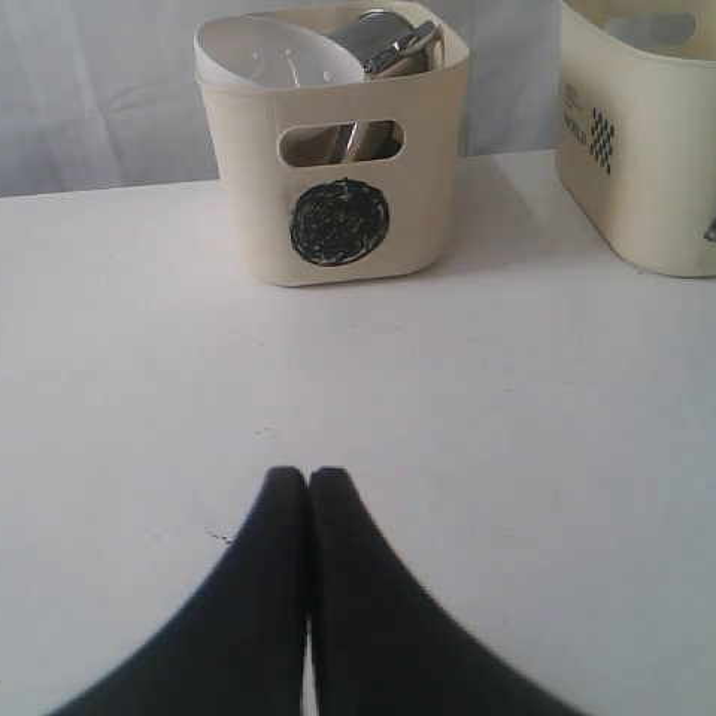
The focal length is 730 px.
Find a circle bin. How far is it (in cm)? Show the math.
Position in the image: (337, 179)
Opposite edges: (217, 155), (459, 129)
Size in pixels = √((459 − 217)² + (155 − 129)²) = 243 px
Real size ≈ 15.7 cm
Depth = focal length × real size / size in pixels = 730 × 15.7 / 243 = 47.2 cm
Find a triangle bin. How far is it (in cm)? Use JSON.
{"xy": [673, 134], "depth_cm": 43.5}
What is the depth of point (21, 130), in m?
0.762
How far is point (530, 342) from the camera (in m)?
0.447
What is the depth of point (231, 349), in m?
0.469
